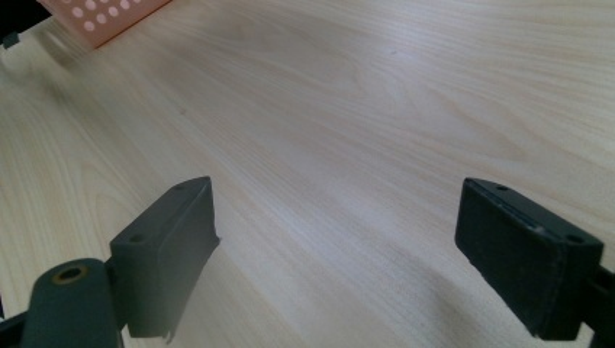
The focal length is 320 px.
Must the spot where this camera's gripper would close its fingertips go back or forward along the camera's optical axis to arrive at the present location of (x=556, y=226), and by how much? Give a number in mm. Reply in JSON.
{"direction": "back", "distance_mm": 47}

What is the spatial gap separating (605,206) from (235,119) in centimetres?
20.3

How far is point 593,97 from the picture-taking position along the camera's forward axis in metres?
0.162

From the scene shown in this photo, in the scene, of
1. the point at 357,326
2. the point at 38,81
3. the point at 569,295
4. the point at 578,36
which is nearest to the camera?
the point at 569,295

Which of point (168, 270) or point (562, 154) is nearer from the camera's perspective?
point (168, 270)

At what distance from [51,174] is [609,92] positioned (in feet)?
1.179

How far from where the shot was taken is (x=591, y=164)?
0.143 m

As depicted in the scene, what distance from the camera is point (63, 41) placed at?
0.396 meters

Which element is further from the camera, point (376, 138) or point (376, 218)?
point (376, 138)

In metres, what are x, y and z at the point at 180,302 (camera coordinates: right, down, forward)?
(-0.030, 0.030, 0.074)

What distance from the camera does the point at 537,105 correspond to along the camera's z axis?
168 mm

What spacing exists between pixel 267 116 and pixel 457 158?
0.121m

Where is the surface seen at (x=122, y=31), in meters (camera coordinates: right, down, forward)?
(-0.213, -0.165, 0.361)

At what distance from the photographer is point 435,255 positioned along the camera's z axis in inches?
5.36

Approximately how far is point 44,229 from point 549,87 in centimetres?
31.7

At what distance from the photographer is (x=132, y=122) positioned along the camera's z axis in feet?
0.821

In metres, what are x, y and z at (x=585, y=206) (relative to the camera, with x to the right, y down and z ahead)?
(0.118, 0.014, 0.133)

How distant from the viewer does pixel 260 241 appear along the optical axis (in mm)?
161

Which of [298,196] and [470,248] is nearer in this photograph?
[470,248]

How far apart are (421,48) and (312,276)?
6.69 inches

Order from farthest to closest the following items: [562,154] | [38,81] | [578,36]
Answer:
[38,81] > [578,36] > [562,154]

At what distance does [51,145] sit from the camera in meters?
0.260

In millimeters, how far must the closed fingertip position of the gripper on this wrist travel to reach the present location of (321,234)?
49

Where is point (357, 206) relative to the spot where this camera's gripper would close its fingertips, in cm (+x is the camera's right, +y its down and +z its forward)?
(1.7, 1.0, 4.7)

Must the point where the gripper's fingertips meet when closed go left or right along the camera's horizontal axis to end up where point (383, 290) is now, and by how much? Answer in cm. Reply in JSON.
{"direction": "right", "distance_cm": 2.4}

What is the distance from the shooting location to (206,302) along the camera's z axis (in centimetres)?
14.9

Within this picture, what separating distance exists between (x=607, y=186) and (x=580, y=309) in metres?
0.107
